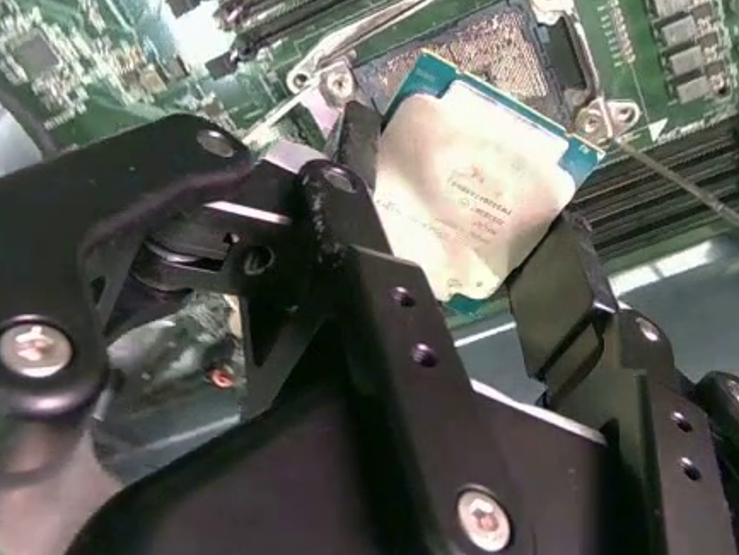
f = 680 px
Pick the farther one: point [434, 337] or the open black socket at pixel [475, 53].
the open black socket at pixel [475, 53]
Pick the farther one: point [217, 347] or the cpu at pixel [470, 204].
point [217, 347]
Pick the farther one: point [485, 328] or point [417, 441].
point [485, 328]
